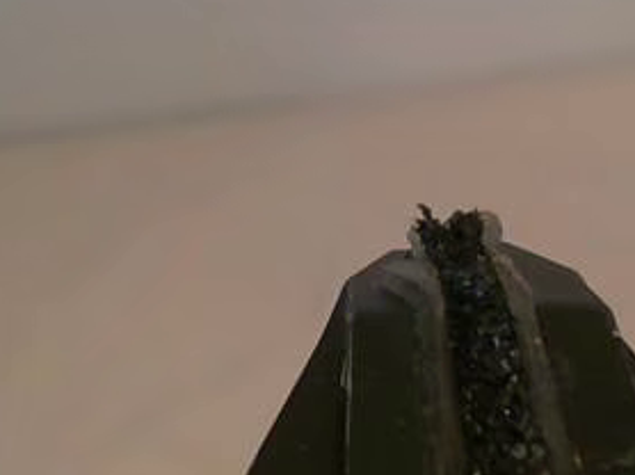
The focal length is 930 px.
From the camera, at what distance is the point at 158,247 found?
29.87 inches

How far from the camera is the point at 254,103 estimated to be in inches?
37.62

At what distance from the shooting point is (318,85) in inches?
36.90

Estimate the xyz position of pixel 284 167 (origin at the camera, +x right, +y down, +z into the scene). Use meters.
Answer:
(-0.029, -0.061, 0.818)

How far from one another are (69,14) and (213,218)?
1.002 feet

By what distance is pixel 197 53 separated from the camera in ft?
3.066

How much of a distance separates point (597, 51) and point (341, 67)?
0.252 meters

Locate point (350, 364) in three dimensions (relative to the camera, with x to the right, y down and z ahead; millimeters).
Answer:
(3, 10, 76)

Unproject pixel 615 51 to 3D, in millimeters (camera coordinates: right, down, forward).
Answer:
(291, -181, 888)

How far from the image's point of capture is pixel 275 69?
0.934m

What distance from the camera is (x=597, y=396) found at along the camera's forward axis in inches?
2.78

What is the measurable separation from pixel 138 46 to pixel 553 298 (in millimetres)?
902

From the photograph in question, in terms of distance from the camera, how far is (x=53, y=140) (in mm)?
996

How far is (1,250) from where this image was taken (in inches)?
31.46

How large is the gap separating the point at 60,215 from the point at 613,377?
2.606 ft

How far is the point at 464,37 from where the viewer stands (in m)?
0.896

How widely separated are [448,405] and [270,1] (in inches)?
34.04
